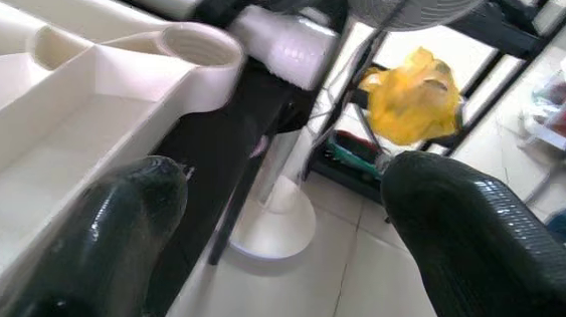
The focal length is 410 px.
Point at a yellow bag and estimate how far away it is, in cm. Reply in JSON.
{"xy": [415, 96], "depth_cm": 103.8}
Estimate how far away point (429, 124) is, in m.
1.055
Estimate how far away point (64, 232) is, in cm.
6.6
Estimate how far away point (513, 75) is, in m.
0.939
